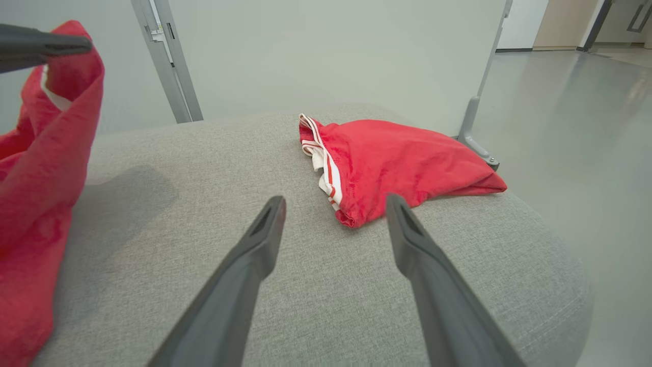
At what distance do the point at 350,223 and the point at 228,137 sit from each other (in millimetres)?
241

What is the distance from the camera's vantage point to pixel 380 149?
0.931 ft

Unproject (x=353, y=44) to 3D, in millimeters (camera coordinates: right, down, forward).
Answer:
(83, -394, 705)

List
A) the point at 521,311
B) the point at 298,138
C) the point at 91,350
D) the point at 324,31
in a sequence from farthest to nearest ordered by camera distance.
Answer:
1. the point at 324,31
2. the point at 298,138
3. the point at 521,311
4. the point at 91,350

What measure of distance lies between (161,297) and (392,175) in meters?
0.229

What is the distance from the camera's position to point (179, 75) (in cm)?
62.8

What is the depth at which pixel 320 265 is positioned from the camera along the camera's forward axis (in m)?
0.209

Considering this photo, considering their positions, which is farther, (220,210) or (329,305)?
(220,210)

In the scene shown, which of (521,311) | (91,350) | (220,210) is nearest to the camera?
(91,350)

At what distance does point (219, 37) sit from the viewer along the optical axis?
23.73 inches

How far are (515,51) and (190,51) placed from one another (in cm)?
417.8

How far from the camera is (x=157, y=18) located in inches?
21.51

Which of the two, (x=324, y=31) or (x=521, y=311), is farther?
(x=324, y=31)

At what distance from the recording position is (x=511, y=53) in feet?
10.554

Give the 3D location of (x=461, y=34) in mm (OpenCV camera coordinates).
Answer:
(439, -477, 784)

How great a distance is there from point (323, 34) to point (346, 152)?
530 millimetres

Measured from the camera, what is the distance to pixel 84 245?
21.2cm

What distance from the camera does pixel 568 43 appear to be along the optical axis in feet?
10.513

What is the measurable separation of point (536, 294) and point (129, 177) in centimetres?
42.6

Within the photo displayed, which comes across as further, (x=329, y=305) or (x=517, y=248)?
(x=517, y=248)

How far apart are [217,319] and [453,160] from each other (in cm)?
30.3

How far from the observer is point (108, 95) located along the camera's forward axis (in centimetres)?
59.5

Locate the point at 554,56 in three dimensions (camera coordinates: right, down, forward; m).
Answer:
(2.967, -1.631, 3.071)
